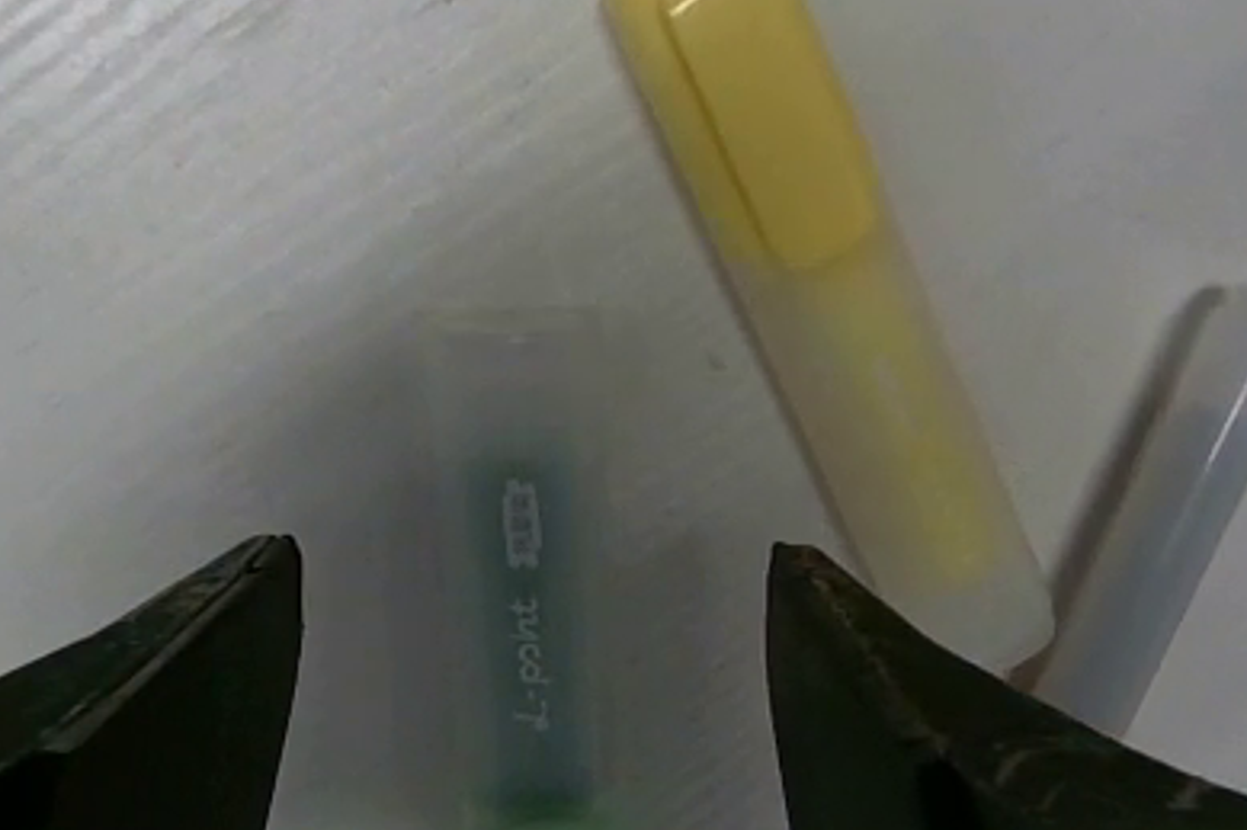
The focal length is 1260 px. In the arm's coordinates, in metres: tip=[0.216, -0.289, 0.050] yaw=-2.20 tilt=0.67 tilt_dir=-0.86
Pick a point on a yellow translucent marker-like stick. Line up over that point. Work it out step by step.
Yellow translucent marker-like stick: pixel (713, 24)
Spot straight below the gripper: (502, 506)
Offset right in the image ≈ 0.027 m
Offset up in the image ≈ 0.064 m
Image right, in the arm's axes = (cos(yaw), sin(yaw)) = (cos(-2.20), sin(-2.20)) = (-0.589, -0.808)
Image up, in the arm's axes = (-sin(yaw), cos(yaw)) = (0.808, -0.589)
Move = offset right × image right + offset up × image up = 0.027 × (-0.589, -0.808) + 0.064 × (0.808, -0.589) = (0.036, -0.060) m
Target = tip + move = (0.216, -0.289) + (0.036, -0.060) = (0.252, -0.349) m
Length of the move = √(0.036² + (-0.060)²) = 0.070 m
Lined up to begin with (within 0.02 m)? 0.070 ≥ 0.02, so no
